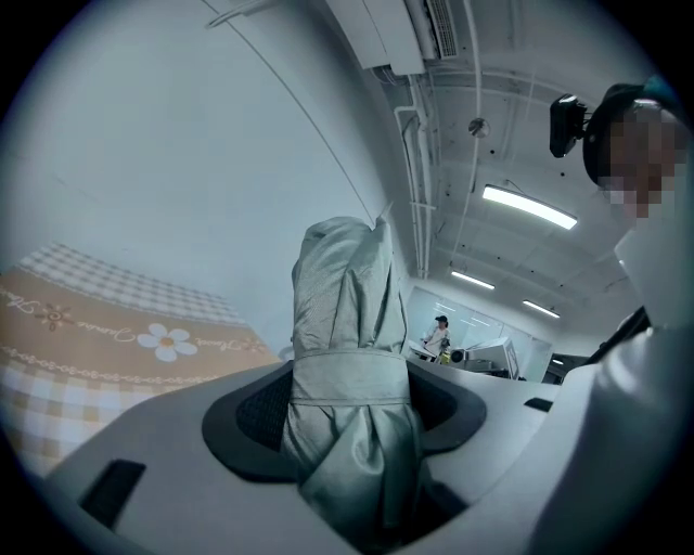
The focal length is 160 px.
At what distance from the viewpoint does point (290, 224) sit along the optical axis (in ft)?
3.843

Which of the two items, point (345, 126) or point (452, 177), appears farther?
point (452, 177)

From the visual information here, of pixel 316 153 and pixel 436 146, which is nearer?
pixel 316 153

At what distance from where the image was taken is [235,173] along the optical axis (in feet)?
2.391

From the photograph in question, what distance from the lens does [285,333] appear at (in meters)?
1.523

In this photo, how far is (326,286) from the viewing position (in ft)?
0.366

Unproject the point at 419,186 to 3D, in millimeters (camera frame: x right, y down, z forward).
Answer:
(977, -1236, 1932)

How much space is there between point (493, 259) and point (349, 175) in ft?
14.504

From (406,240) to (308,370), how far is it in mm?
3983

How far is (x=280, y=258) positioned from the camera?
47.59 inches

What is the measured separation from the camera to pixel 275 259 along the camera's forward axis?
3.865ft

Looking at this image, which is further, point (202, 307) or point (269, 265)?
point (269, 265)

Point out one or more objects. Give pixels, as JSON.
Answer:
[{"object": "umbrella", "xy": [347, 358]}]

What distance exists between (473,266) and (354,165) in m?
4.508

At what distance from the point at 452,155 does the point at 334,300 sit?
310.4 centimetres

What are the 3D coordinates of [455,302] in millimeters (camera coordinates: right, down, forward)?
(3211, 725, 4257)

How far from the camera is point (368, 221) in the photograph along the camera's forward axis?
2097 millimetres

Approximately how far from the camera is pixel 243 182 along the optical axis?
78.4 cm
